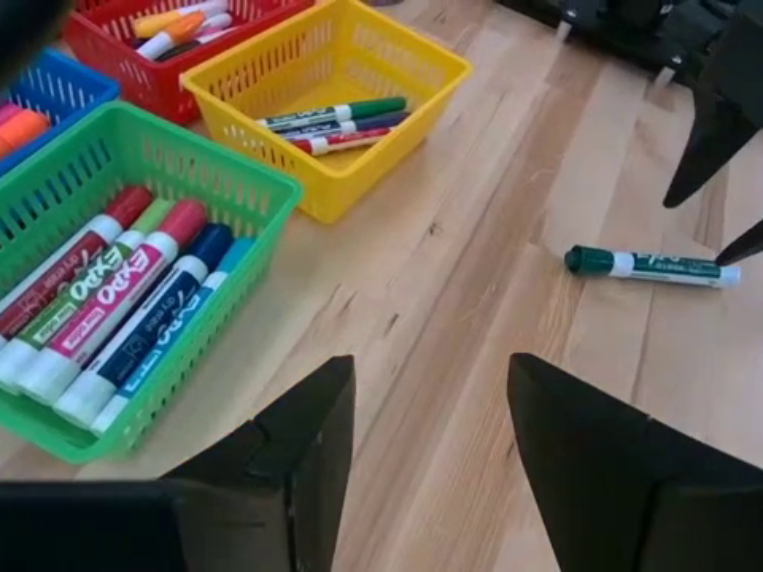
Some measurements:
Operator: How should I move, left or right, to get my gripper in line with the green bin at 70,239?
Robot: left
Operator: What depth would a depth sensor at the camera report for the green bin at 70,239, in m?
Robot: 0.253 m
